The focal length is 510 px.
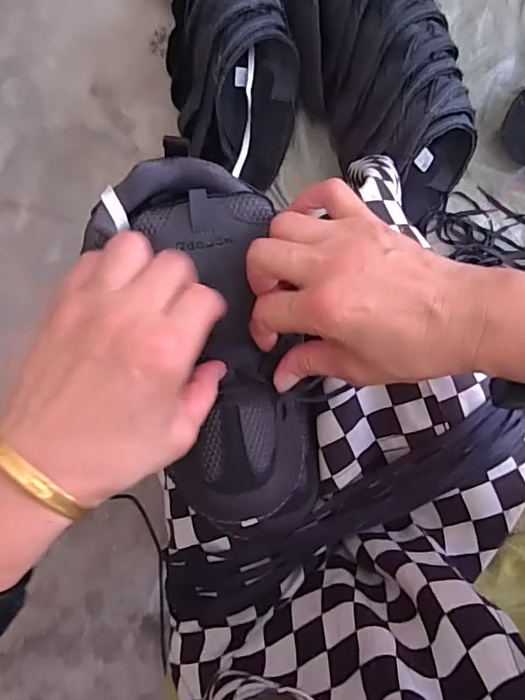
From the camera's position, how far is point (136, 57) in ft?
2.79

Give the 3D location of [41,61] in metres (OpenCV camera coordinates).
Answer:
(-0.372, -0.493, 0.863)

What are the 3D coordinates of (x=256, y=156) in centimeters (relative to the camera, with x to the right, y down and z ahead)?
(-0.7, -30.9, 79.8)

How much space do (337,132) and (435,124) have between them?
0.16 meters

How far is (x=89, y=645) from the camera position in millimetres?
839

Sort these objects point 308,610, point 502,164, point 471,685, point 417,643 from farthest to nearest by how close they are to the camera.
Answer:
point 502,164
point 308,610
point 417,643
point 471,685

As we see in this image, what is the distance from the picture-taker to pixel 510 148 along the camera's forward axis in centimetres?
75.2

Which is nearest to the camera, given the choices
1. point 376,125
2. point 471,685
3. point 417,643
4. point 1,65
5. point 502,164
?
point 471,685

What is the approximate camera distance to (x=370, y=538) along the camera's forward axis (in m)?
0.36

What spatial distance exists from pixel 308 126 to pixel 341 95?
0.281 ft

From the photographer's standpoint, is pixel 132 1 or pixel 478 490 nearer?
pixel 478 490

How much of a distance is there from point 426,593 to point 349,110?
0.67 metres

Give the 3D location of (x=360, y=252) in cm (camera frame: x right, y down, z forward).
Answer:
(5.2, -5.1, 26.2)

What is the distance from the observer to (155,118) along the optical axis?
0.84m

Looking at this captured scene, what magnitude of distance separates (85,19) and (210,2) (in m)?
0.30

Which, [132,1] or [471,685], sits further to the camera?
[132,1]

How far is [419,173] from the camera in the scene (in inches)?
30.03

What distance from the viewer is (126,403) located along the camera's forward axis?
0.756 ft

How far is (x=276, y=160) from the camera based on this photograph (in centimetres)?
81.2

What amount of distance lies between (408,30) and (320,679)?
0.74m

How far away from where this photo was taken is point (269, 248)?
10.87 inches

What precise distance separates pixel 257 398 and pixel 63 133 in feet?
2.42

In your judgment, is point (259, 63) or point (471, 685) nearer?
point (471, 685)
